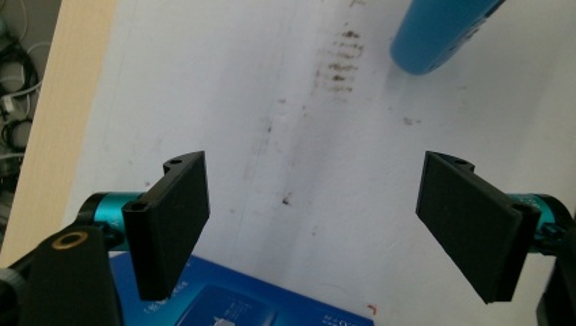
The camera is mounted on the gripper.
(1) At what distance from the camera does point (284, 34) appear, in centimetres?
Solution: About 30.5 centimetres
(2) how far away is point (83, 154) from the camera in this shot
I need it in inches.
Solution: About 13.3 inches
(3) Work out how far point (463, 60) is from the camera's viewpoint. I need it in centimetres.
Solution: About 28.1 centimetres
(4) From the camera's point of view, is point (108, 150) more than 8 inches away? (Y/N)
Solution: Y
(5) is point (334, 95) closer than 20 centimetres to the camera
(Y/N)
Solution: N
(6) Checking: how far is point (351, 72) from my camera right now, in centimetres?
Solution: About 29.5 centimetres
